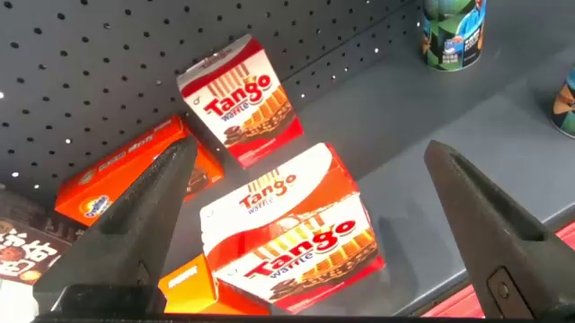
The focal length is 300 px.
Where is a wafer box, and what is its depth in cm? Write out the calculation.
Location: (288, 237)
Endpoints: (217, 277), (360, 200)
Apparent size = √((360 - 217)² + (277 - 200)²) = 162 px
True size ≈ 9.6 cm
Distance from the camera = focal length × true size / apparent size = 300 × 9.6 / 162 = 17.8 cm
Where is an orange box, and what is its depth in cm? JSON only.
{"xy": [196, 294], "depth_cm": 20.4}
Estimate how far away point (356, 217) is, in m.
0.190
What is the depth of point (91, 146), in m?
0.352
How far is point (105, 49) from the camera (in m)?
0.296
